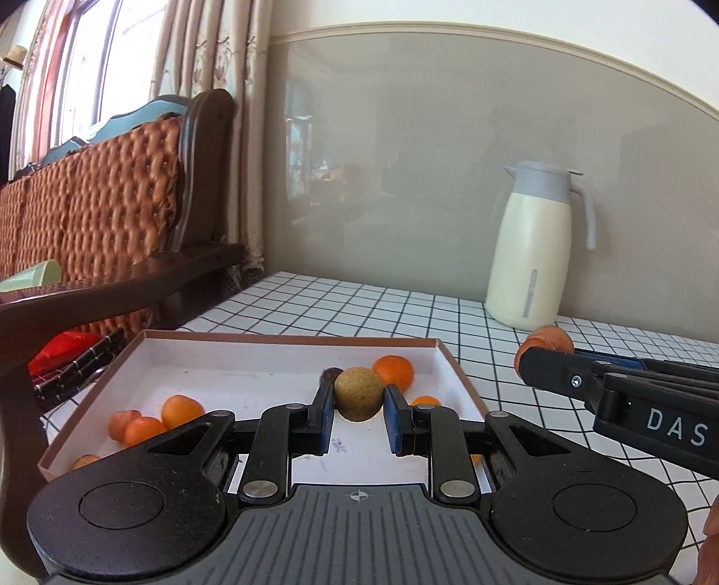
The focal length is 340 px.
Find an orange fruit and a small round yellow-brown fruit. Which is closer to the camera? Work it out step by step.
Orange fruit: pixel (395, 370), depth ≈ 31.4 cm
Small round yellow-brown fruit: pixel (358, 386), depth ≈ 13.8 cm
Comparison: 13.8 < 31.4
Closer to the camera: small round yellow-brown fruit
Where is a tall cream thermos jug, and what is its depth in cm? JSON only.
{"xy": [528, 277], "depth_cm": 46.5}
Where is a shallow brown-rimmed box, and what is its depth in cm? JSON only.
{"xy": [246, 374], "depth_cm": 33.6}
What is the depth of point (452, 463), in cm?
7.0
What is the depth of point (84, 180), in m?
0.607
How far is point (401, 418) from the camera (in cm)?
10.3
